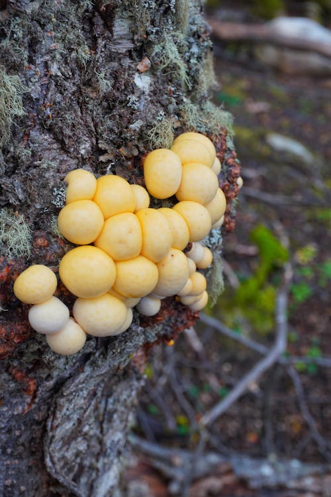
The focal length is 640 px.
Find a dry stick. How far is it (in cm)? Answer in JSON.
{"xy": [262, 362], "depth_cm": 113.0}
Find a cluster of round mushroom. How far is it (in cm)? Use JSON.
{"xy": [129, 246], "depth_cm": 45.8}
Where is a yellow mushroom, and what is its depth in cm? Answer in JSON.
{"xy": [87, 272], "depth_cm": 45.2}
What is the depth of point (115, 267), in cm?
46.7
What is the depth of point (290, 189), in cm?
159.1
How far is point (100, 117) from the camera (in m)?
0.509
